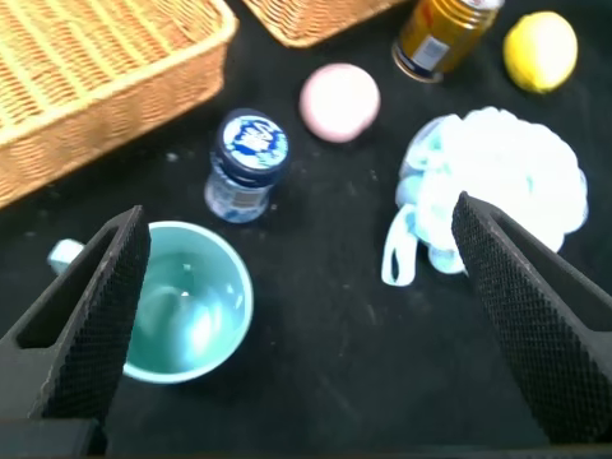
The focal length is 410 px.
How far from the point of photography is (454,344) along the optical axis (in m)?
0.34

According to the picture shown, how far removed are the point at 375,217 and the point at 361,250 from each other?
1.39 inches

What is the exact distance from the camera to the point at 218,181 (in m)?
0.28

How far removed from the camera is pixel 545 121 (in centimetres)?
47.8

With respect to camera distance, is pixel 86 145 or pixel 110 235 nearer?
pixel 110 235

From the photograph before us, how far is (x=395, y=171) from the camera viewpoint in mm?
387

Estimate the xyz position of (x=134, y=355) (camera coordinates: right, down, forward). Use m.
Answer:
(-0.111, 0.081, 0.256)

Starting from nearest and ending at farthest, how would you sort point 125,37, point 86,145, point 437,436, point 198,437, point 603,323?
point 603,323
point 198,437
point 86,145
point 437,436
point 125,37

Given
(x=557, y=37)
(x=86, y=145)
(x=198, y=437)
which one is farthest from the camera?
(x=557, y=37)

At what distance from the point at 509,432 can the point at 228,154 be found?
290 mm

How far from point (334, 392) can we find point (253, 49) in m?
0.31

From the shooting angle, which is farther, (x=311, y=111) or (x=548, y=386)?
(x=311, y=111)

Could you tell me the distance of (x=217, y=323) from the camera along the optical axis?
0.895 ft

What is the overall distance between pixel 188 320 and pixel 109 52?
237 millimetres

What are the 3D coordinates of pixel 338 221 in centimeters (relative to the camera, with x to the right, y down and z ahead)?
(2.6, -0.7, 34.8)

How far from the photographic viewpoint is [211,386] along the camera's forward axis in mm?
267

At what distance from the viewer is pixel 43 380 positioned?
0.06m

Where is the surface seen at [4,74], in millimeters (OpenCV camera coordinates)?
(-234, -121, 296)

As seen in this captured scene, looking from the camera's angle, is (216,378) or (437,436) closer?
(216,378)

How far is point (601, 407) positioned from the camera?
0.07 meters

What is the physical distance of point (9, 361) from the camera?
6.7cm

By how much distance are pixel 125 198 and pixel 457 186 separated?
24.3 cm

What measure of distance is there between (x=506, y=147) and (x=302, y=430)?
245 millimetres
